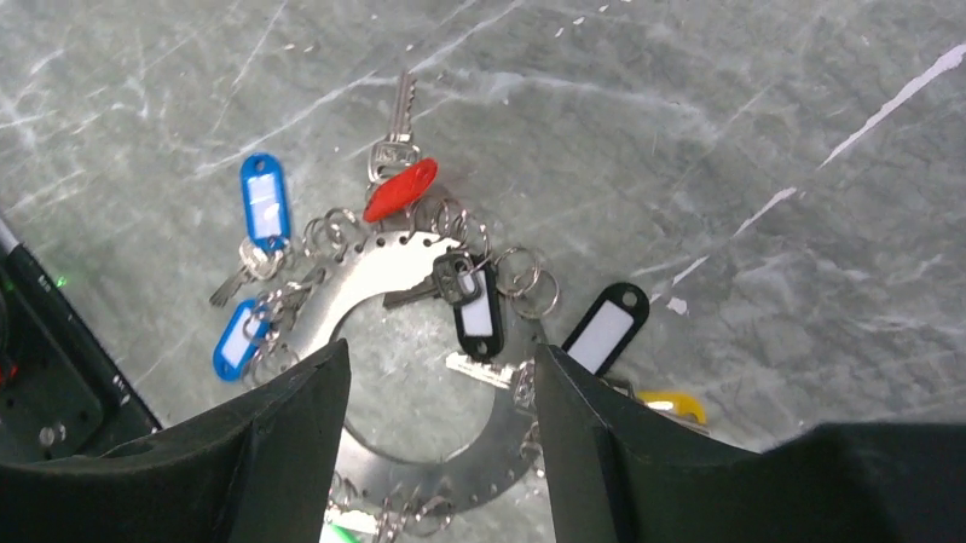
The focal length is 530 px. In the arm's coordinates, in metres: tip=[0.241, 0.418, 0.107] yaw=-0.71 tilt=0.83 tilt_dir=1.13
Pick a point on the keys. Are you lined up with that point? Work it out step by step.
Keys: pixel (259, 261)
Where the gripper would land, going straight down: (509, 314)
Error right in the image: about -0.129 m
Error up in the image: about 0.023 m
Image right, in the arm's axes = (cos(yaw), sin(yaw)) = (cos(-0.71), sin(-0.71)) = (0.758, -0.652)
Image up, in the arm's axes = (-sin(yaw), cos(yaw)) = (0.652, 0.758)
Move = error right * image right + error up * image up = -0.129 * (0.758, -0.652) + 0.023 * (0.652, 0.758) = (-0.083, 0.102) m
New position = tip + move = (0.241, 0.418) + (-0.083, 0.102) = (0.158, 0.520) m
Distance to move = sqrt((-0.083)^2 + 0.102^2) = 0.132 m
Lined up (within 0.02 m)? 0.132 >= 0.02, so no
